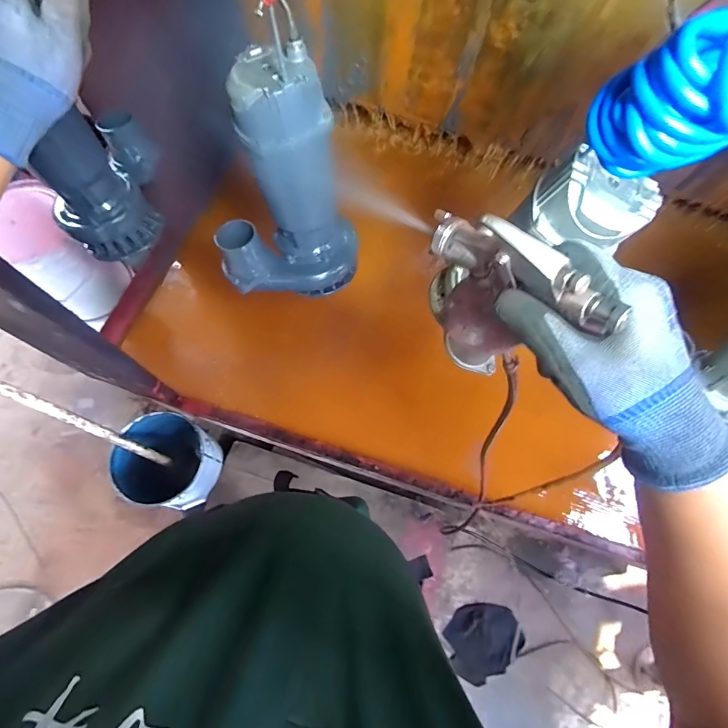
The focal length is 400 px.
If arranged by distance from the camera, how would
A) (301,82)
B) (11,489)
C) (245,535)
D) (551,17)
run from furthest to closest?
(11,489)
(551,17)
(301,82)
(245,535)

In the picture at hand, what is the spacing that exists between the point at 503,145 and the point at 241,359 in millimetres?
1144

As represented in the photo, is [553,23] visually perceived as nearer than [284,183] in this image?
No

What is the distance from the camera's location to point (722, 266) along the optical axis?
1587 mm

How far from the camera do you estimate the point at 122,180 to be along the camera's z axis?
2.455 feet

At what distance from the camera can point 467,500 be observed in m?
1.119

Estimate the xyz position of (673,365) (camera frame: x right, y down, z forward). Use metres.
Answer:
(0.172, 0.001, 0.227)

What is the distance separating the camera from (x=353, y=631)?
1.013ft

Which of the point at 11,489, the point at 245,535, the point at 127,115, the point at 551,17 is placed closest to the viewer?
the point at 245,535

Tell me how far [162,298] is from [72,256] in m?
0.266

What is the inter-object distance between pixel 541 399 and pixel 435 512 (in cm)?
70.9

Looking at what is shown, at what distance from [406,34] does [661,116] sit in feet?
3.938

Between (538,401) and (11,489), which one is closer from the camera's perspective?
(538,401)

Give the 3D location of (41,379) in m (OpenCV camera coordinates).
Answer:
(-1.380, 0.067, 1.704)

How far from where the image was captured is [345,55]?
1223mm

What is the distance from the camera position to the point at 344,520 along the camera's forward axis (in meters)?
0.503

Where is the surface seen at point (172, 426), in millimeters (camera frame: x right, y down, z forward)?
(-681, 220, 1424)

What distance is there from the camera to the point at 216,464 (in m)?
1.432

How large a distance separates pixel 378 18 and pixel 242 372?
1110mm

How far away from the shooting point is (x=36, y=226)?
1.138m

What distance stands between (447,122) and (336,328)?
2.515 ft

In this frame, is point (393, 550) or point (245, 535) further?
point (393, 550)

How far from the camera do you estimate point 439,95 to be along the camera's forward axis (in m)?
1.247
